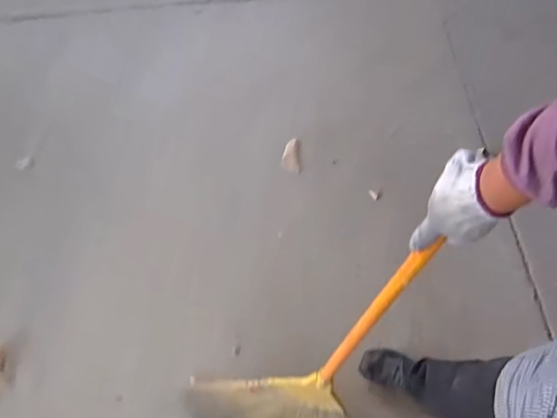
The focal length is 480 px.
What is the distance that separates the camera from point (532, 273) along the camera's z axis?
1342 mm

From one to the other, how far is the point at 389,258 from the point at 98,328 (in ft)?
2.857

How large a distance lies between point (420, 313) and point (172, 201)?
2.589 ft

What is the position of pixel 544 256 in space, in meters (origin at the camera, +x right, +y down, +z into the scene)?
(0.738, 0.132, 1.328)

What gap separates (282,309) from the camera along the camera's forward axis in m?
1.407

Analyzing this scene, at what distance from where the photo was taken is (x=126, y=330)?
1.345 m

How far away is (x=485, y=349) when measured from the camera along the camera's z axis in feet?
4.401

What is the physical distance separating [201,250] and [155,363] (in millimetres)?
338

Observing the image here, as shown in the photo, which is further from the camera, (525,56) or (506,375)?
(525,56)

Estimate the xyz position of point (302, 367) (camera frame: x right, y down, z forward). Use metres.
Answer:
(0.068, 0.455, 1.372)

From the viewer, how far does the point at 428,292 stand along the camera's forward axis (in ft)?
4.542

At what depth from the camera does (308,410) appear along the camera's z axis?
1.066 metres

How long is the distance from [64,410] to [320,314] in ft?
2.401

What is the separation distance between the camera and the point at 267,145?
161.2 centimetres

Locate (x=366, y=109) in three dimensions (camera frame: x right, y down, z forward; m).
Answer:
(0.325, -0.368, 1.773)

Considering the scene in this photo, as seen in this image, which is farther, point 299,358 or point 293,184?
point 293,184

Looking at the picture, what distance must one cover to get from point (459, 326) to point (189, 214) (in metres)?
0.840

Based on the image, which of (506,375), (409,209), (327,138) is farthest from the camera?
(327,138)

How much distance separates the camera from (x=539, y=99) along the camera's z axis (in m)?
1.857

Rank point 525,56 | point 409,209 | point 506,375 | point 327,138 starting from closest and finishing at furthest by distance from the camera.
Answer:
point 506,375, point 409,209, point 327,138, point 525,56

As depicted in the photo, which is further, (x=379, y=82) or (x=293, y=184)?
(x=379, y=82)

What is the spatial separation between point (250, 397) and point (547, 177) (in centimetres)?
85.1

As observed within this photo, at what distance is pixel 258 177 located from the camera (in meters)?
1.515
